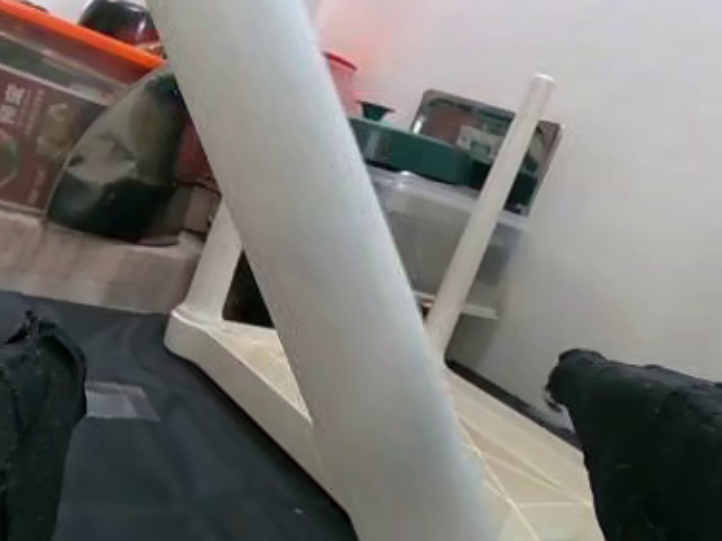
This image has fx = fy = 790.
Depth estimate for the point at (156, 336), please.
about 77.2 cm
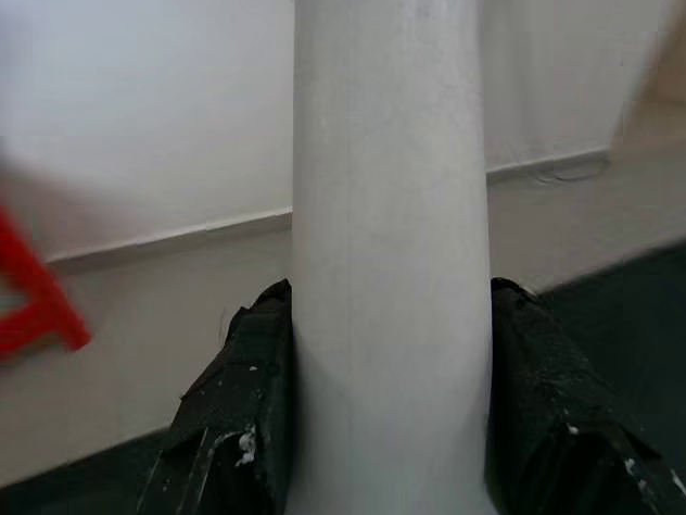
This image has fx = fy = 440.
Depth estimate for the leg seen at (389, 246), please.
about 6.8 cm
